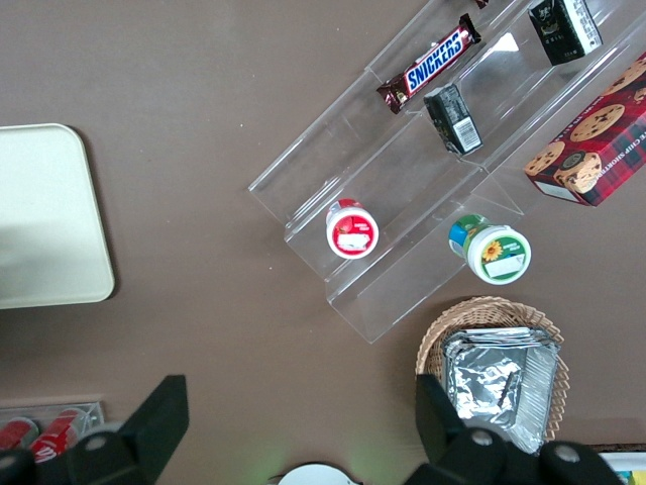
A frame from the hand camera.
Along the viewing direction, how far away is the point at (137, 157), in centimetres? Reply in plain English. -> The estimated depth of the point at (137, 157) from the camera is 55.2 centimetres.
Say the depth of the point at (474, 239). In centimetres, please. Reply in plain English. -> The estimated depth of the point at (474, 239) from the camera is 36.6 centimetres.
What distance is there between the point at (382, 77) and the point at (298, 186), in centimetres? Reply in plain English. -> The real-world distance between the point at (382, 77) and the point at (298, 186) is approximately 18.5 centimetres.
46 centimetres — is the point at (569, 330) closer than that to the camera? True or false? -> False
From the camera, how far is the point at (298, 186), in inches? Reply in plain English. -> The distance from the camera to the point at (298, 186) is 22.6 inches.
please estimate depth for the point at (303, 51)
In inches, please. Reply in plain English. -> The distance between the lens and the point at (303, 51) is 20.6 inches.
